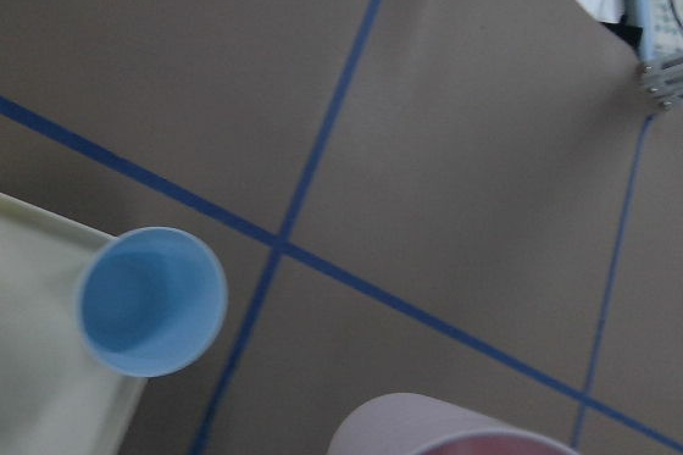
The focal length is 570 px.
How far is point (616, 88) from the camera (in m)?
0.657
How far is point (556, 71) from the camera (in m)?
0.604
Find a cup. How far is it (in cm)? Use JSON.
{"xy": [153, 289], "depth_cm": 36.8}
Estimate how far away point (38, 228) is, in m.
0.340
